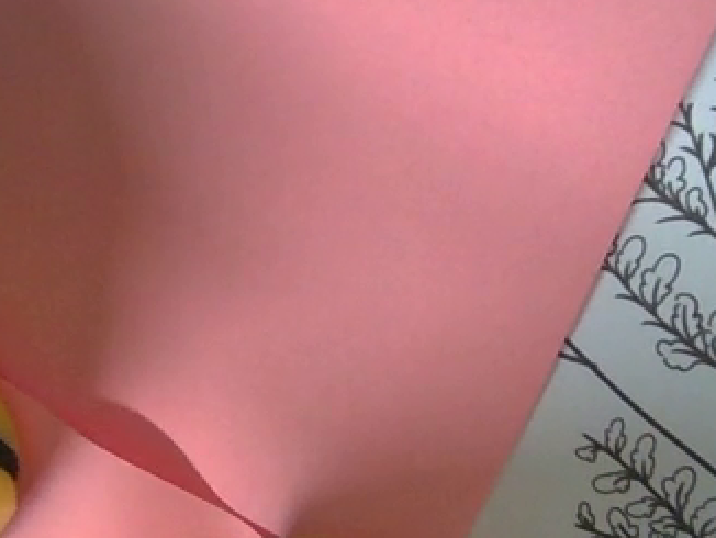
Less than 4.8 centimeters between the lens and the spot at (420,189)?
Answer: No
How far would I have to move to get from the spot at (420,189) to the spot at (189,244) in a straight line? Report lengths in centimetres. Reply in plain English.
Answer: Close to 2.7 centimeters.
The spot at (23,343): less than 20 centimeters from camera?
Answer: Yes
Is the spot at (189,244) less than 6 centimeters out from the lens?
Answer: No
